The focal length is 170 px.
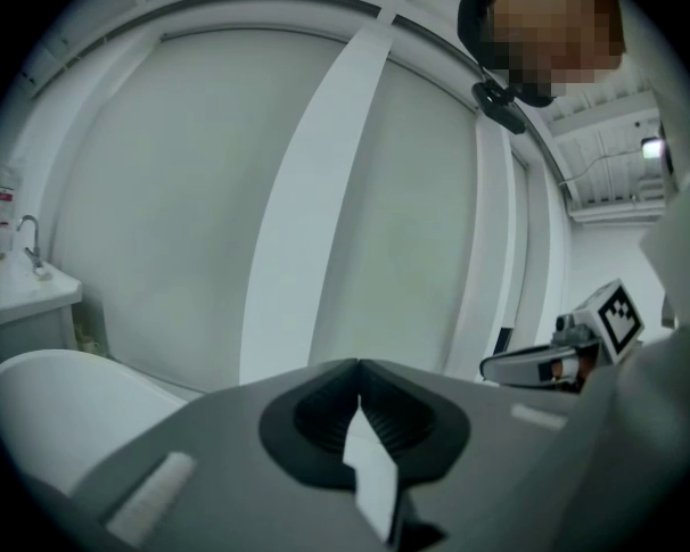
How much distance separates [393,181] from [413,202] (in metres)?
0.139

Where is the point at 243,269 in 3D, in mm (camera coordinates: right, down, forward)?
(-371, -25, 574)

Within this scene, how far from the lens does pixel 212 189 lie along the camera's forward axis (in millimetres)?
516

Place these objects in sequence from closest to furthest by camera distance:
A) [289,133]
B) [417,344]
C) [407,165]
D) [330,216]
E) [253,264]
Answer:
[253,264] → [330,216] → [289,133] → [407,165] → [417,344]

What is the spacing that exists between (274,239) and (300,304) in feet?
0.644

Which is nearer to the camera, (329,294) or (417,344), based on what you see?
(329,294)

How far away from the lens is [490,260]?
76.6cm

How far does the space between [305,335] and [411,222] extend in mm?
659

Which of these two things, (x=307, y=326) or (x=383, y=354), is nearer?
(x=307, y=326)

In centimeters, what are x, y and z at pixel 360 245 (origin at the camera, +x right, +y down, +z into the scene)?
(6.3, -12.7, 69.4)

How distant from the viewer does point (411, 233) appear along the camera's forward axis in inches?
29.51

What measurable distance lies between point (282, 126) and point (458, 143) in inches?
40.68

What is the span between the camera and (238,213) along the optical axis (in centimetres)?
55.4

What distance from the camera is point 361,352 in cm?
73.5

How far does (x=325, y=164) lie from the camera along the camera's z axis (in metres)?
0.467

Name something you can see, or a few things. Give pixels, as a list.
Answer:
- pale wall panel (156,212)

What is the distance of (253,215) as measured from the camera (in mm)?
568

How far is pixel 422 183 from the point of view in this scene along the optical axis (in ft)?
2.448
